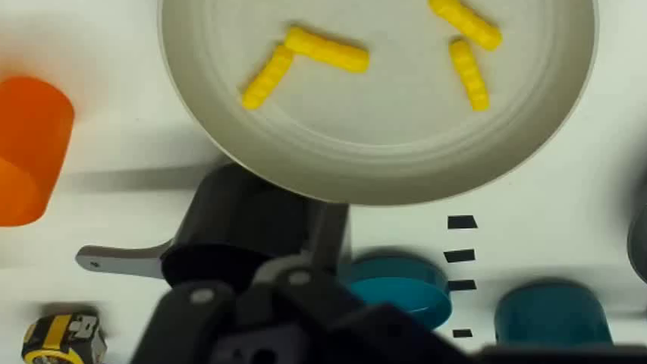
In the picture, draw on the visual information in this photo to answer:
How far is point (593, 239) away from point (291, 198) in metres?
0.270

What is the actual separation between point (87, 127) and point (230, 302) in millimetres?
354

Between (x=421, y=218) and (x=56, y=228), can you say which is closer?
(x=421, y=218)

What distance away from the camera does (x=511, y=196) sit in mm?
438

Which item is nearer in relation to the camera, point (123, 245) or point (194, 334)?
point (194, 334)

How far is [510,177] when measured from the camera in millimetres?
424

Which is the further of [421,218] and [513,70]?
[421,218]

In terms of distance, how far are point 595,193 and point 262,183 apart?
0.859ft

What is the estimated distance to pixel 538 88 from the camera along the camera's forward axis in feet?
1.130

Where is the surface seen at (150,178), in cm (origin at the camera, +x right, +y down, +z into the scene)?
(-13.5, -0.3, 46.2)

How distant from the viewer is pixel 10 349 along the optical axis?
2.382 ft

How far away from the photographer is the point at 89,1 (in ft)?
1.138

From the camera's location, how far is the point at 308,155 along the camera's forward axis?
1.333 feet

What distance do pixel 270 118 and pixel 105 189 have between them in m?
0.171

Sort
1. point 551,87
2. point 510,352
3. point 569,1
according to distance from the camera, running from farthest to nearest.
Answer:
point 551,87, point 569,1, point 510,352

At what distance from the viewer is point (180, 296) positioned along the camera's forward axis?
0.368 ft

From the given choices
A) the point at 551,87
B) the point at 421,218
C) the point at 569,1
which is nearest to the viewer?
the point at 569,1

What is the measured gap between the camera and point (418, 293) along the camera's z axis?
1.733ft

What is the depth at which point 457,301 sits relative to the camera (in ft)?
1.859

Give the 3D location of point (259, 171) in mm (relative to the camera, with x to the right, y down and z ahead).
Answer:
(-43, -8, 391)

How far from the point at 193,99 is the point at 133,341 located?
42.4cm

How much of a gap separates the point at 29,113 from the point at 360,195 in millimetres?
220

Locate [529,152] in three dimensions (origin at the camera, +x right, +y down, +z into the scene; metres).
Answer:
(0.136, -0.019, 0.353)
